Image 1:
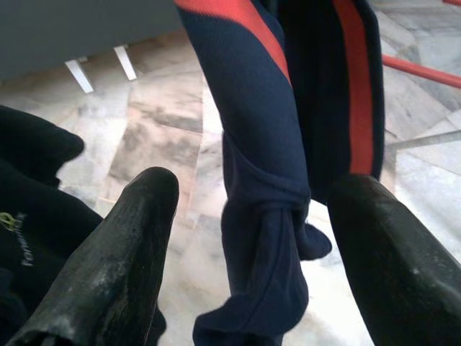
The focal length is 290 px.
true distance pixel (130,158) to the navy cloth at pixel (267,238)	37 in
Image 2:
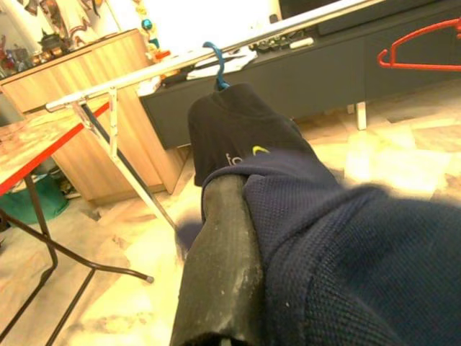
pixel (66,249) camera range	43 in
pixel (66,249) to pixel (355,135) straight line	58 in
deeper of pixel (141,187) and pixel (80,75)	pixel (80,75)
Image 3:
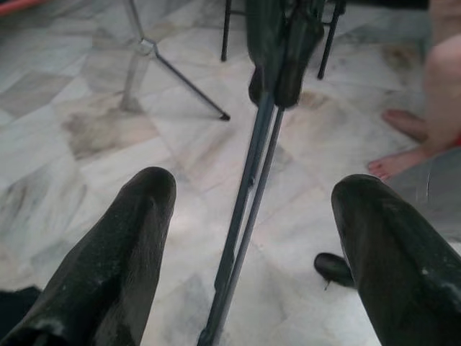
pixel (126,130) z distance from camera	41 in
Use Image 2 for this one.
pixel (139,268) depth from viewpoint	49 in
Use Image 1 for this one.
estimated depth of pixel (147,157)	38 in
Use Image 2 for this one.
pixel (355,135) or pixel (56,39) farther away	pixel (355,135)
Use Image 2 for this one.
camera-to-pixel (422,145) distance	53 in
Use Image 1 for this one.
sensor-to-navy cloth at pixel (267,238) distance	4 in
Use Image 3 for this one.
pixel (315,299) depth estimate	28 in
